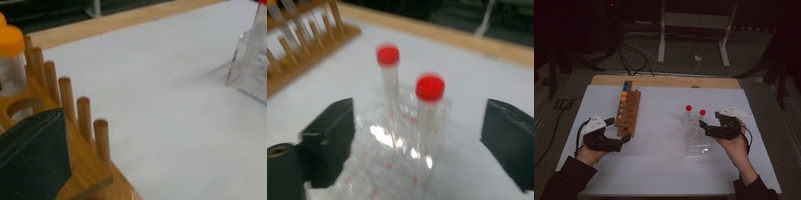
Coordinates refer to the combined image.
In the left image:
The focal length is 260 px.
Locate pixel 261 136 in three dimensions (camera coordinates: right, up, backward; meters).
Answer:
(0.144, -0.041, -0.280)

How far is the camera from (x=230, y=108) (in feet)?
1.036

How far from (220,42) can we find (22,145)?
0.433 metres

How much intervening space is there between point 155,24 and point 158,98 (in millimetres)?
210

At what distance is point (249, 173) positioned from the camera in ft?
0.793

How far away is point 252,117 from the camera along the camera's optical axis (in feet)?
0.999

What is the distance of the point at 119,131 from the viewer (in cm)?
28.3

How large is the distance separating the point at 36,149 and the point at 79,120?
14.4cm

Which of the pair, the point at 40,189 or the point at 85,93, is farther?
the point at 85,93

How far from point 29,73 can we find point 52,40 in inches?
10.73

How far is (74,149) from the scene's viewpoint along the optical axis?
156mm

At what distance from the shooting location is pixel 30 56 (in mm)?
270

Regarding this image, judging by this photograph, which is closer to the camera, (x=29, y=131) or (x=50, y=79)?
(x=29, y=131)

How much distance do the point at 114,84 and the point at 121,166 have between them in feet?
0.423

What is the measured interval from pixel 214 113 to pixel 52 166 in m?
0.258

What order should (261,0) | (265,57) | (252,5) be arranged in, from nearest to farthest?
(261,0) < (265,57) < (252,5)

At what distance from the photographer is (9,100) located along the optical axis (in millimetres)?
187

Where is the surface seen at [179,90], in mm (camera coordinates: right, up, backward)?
(60, 13, -340)

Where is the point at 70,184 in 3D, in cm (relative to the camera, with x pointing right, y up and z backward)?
(-3.1, -4.3, -13.8)

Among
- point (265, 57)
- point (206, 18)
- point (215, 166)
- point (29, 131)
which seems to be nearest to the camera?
point (29, 131)

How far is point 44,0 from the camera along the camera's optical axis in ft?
6.999

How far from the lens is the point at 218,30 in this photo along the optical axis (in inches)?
19.00
